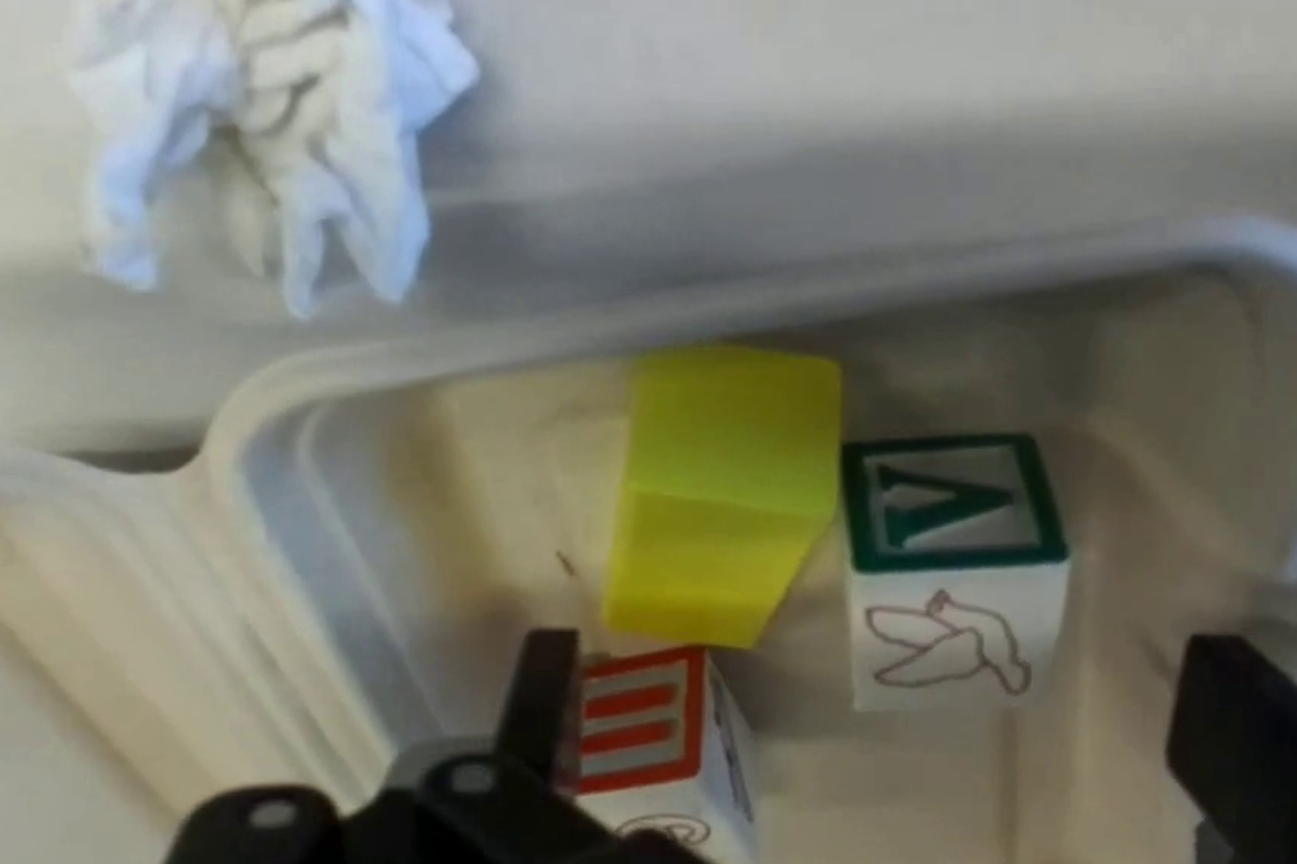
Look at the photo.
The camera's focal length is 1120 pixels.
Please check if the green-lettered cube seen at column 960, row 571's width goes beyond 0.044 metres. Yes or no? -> no
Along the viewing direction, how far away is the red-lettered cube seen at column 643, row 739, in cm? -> 19.7
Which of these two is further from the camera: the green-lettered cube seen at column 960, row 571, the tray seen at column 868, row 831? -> tray
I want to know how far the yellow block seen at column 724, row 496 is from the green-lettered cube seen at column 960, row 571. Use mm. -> 36
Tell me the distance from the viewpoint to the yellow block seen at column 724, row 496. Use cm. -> 16.3
